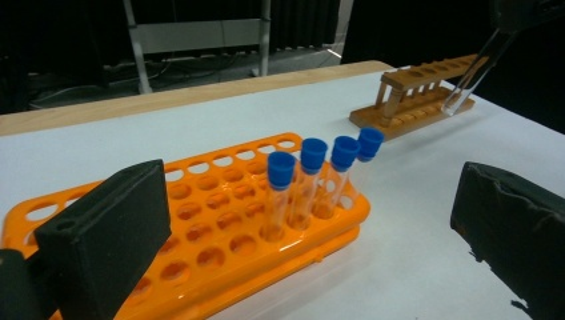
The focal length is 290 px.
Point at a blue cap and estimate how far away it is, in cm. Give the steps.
Position in the image: (315, 147)
Edges: (308, 174), (316, 138)
Size in pixels = √((316 - 308)² + (174 - 138)²) = 37 px
Actual size ≈ 2.2 cm
Depth = focal length × actual size / size in pixels = 290 × 2.2 / 37 = 17.2 cm
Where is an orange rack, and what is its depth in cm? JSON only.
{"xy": [216, 263], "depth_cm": 18.8}
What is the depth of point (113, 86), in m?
1.753
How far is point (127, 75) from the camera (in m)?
1.872
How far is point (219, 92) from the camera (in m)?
0.515
